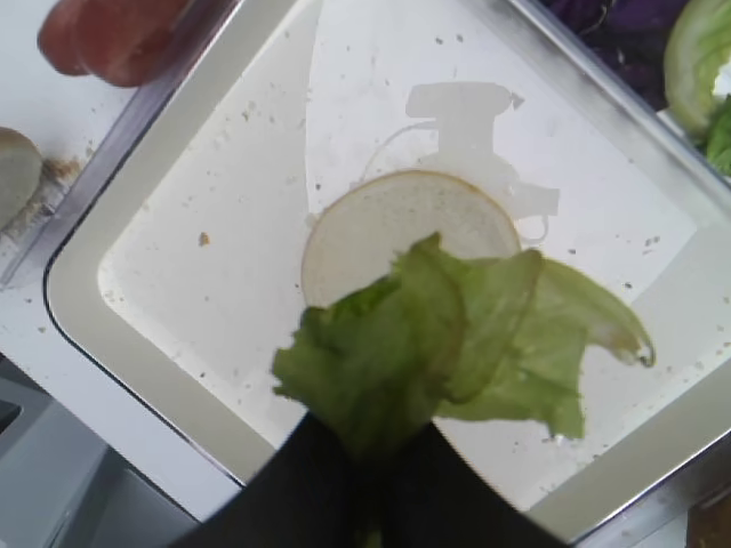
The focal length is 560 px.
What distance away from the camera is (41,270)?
27.5cm

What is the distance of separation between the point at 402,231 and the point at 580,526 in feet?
0.500

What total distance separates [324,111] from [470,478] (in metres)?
0.188

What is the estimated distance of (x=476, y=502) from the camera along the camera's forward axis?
0.071 metres

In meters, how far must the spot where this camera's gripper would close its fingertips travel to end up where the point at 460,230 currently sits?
0.125

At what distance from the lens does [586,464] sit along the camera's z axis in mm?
260

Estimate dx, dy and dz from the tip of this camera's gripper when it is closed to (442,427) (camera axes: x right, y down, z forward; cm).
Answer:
(3.5, 4.9, 14.8)

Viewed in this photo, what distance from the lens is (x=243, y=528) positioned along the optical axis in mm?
64

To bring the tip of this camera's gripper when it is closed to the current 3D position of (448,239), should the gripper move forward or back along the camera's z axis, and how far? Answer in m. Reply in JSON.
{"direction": "forward", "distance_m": 0.111}

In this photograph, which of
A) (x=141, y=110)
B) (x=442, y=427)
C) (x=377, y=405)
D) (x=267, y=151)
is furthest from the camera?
(x=442, y=427)

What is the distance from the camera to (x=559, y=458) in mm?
261

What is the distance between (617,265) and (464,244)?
65 millimetres

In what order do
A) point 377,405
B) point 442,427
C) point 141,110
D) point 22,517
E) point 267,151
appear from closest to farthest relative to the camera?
point 377,405
point 141,110
point 267,151
point 442,427
point 22,517

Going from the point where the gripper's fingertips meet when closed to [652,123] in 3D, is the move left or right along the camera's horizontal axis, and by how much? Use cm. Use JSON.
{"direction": "right", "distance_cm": 8.7}

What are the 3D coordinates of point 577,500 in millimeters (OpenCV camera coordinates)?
(94, 110, 255)

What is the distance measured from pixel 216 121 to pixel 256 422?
0.488 feet

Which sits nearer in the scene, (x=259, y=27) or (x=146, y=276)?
(x=259, y=27)

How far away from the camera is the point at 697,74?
202 millimetres

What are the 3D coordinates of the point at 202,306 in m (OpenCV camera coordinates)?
(-0.080, 0.024, 0.270)

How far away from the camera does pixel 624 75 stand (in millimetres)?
207

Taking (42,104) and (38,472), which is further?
(38,472)

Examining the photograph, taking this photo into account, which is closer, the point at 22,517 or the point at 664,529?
the point at 664,529

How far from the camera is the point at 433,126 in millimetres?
232

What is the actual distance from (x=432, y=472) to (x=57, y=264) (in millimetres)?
227

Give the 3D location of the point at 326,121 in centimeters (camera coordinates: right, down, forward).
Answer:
(-1.8, -5.8, 23.8)

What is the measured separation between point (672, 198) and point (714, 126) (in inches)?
1.26

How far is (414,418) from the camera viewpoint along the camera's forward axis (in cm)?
9.2
